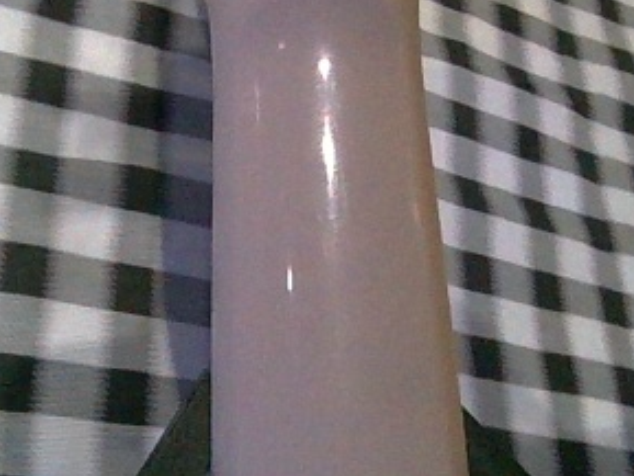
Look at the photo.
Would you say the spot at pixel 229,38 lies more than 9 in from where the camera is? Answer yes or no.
No.

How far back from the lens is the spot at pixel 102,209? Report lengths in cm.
15.6 cm.

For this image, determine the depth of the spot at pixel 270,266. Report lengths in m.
0.084 m.

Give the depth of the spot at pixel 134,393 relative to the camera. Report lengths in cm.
14.6 cm.

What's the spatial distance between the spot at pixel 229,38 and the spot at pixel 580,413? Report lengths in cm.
13.5 cm.

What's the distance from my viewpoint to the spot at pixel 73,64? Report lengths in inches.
6.5 in.

